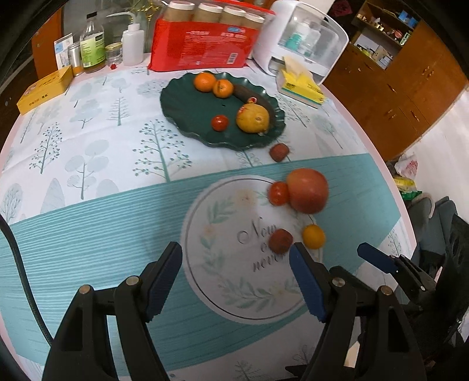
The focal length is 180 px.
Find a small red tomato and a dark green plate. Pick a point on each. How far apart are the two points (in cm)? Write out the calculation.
Small red tomato: at (279, 196), depth ≈ 23.5 cm
Dark green plate: at (191, 109), depth ≈ 29.1 cm
Gap across the image ≈ 20.9 cm
Depth gap = 29.1 − 23.5 = 5.6 cm
Total distance = √(gap across the image² + depth gap²) = √(20.9² + 5.6²) = 21.6 cm
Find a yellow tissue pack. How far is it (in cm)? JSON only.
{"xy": [295, 82], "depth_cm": 38.8}
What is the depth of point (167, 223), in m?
0.202
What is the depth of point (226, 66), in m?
0.412
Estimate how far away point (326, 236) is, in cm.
25.9
